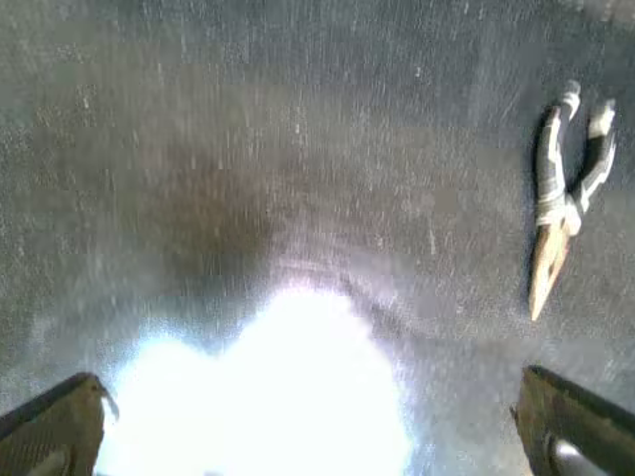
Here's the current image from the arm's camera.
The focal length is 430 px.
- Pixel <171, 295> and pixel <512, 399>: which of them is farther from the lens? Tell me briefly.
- Looks like pixel <512, 399>.
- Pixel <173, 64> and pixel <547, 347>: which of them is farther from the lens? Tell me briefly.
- Looks like pixel <547, 347>.
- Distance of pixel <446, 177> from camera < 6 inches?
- no
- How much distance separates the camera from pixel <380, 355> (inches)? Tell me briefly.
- About 11.6 inches from the camera.
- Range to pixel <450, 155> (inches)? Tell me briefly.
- 12.4 inches from the camera.
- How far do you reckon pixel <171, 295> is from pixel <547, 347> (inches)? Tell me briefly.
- Around 10.7 inches, point to point.
